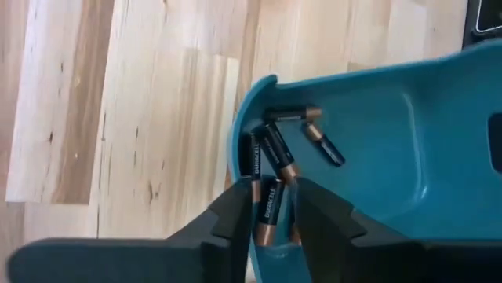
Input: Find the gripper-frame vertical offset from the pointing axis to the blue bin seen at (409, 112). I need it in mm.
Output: up 4
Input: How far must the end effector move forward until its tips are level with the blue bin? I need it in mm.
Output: 125
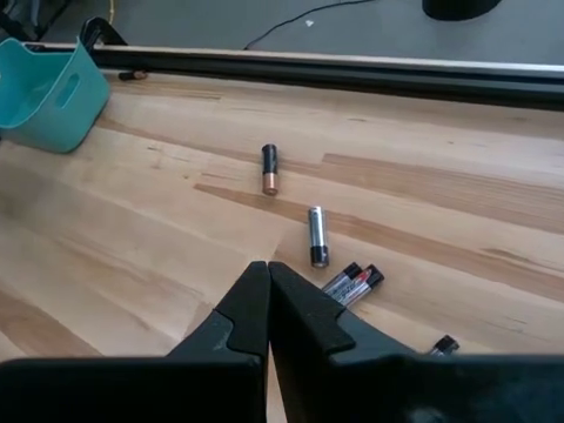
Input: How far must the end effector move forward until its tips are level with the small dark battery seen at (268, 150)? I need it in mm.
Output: 262
